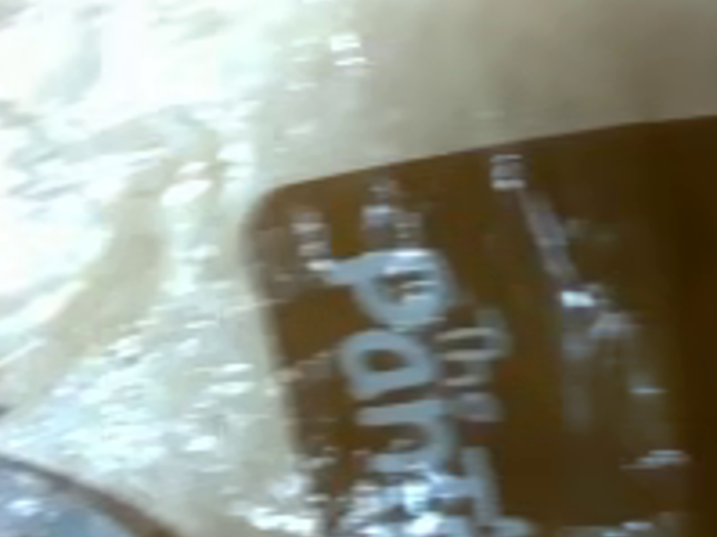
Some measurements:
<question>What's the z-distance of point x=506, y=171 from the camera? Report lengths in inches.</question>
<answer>Looks like 4.9 inches.</answer>
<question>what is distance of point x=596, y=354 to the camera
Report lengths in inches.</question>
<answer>4.9 inches.</answer>
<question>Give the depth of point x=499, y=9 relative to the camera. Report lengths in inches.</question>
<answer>Maybe 4.9 inches.</answer>
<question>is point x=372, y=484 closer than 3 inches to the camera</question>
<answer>no</answer>
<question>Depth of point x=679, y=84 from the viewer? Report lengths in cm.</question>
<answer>Close to 12.4 centimeters.</answer>
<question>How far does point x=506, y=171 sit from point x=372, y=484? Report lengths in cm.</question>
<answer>Roughly 3.9 centimeters.</answer>
